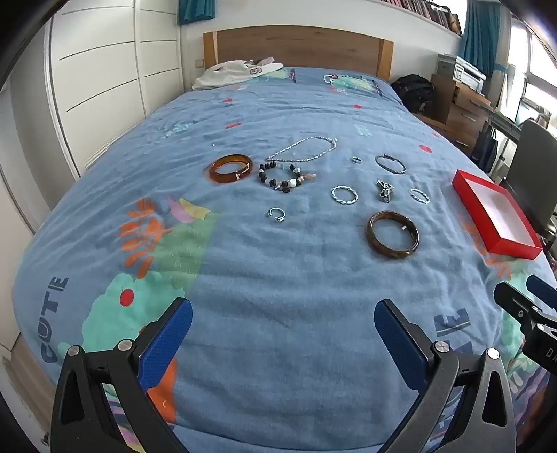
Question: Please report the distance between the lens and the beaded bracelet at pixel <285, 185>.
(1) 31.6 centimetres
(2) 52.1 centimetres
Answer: (1) 31.6 centimetres

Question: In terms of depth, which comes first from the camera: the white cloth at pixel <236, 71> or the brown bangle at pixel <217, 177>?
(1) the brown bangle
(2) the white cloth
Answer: (1) the brown bangle

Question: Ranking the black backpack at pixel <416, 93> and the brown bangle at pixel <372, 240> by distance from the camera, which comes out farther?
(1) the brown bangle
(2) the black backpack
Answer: (2) the black backpack

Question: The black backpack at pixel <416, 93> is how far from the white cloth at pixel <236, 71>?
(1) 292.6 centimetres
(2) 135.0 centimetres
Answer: (2) 135.0 centimetres

